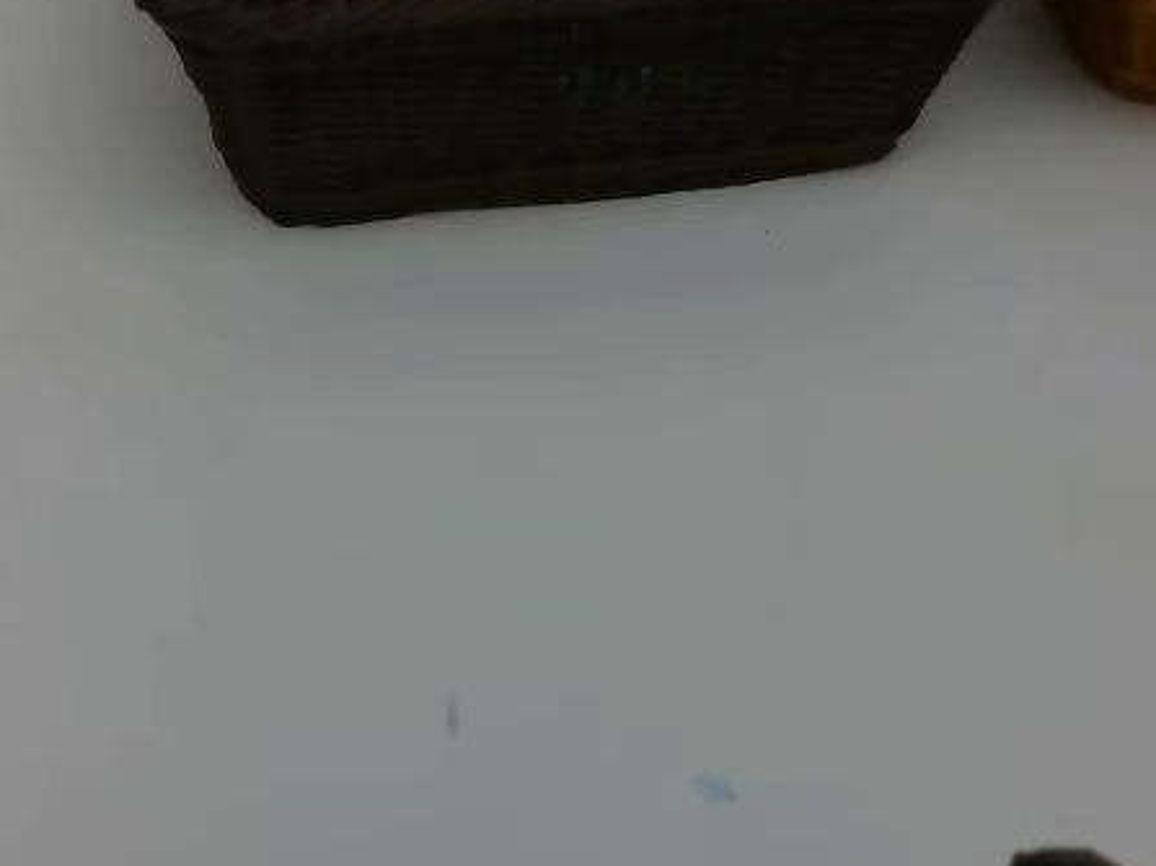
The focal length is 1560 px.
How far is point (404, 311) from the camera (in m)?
0.481
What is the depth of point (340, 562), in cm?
41.9
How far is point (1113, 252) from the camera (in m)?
0.508
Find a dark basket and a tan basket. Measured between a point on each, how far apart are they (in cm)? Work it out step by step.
Dark basket: pixel (621, 73), depth: about 46.2 cm
Tan basket: pixel (1154, 1), depth: about 51.7 cm
Difference across the image: about 18.4 cm
Depth difference = 51.7 - 46.2 = 5.5 cm
Straight-line distance = sqrt(difference across the image^2 + depth difference^2) = sqrt(18.4^2 + 5.5^2) = 19.2 cm
